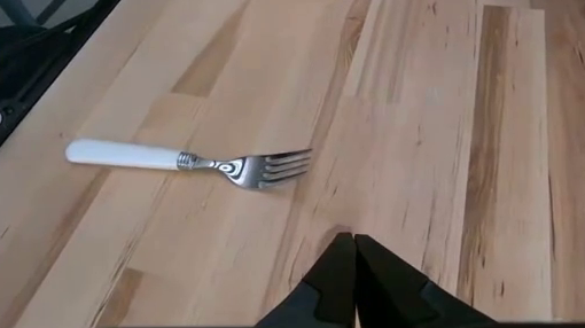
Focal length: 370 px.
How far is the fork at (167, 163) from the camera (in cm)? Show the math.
Real size ≈ 16.3 cm
Edges: (66, 159), (307, 170)
Size in the image = sqrt((307 - 66)^2 + (170 - 159)^2) = 241 px
Distance from the camera = focal length * real size / size in the image = 370 * 16.3 / 241 = 25.0 cm
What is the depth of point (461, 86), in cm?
25.1
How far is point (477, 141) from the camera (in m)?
0.23
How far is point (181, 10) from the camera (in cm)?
32.1
